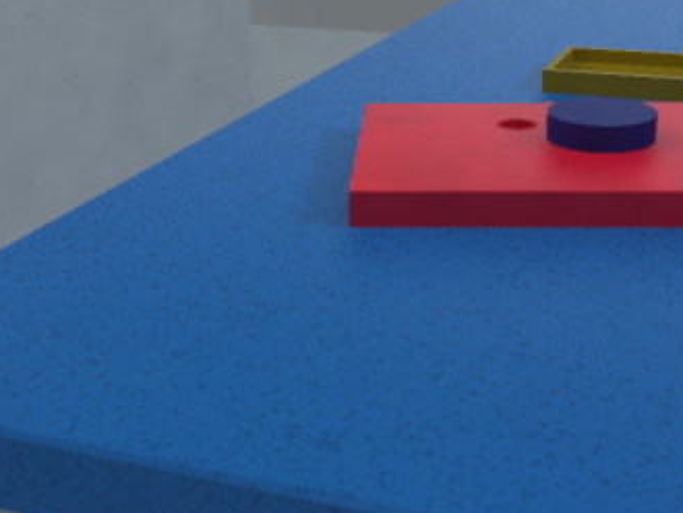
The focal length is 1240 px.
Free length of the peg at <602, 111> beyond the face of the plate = 1.3 cm
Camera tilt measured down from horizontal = 21 degrees
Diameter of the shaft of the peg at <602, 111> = 5.0 cm
